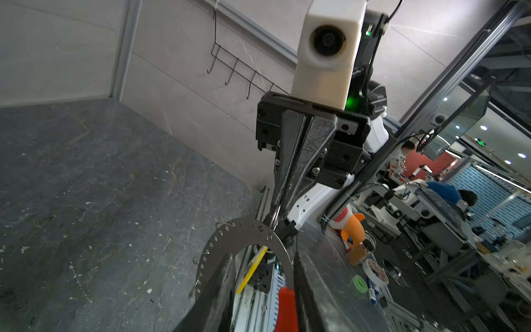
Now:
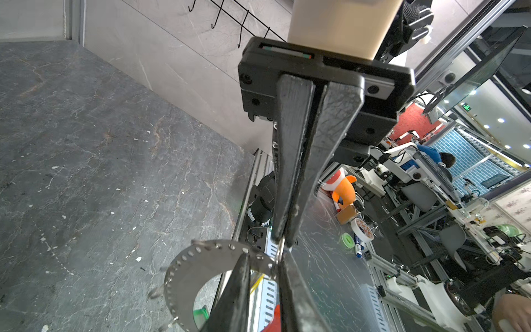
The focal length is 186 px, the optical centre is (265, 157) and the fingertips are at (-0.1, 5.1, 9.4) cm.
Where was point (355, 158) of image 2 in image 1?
[337, 180]
